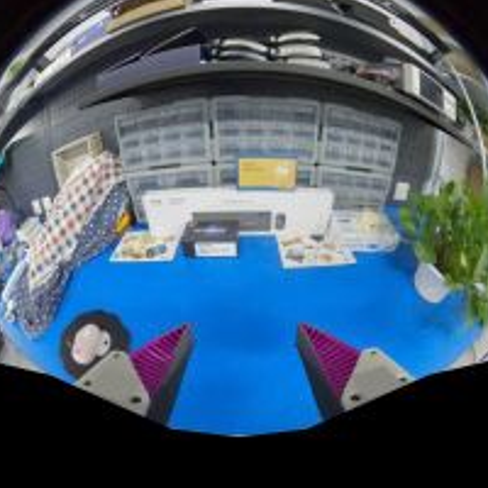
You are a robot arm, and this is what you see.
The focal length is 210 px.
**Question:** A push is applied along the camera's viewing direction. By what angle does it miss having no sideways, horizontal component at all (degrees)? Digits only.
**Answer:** 52

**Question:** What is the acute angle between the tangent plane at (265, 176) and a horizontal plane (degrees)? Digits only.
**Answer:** 90

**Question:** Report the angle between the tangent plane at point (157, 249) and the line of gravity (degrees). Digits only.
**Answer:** 89

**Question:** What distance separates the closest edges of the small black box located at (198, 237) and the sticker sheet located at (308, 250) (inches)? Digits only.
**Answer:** 4

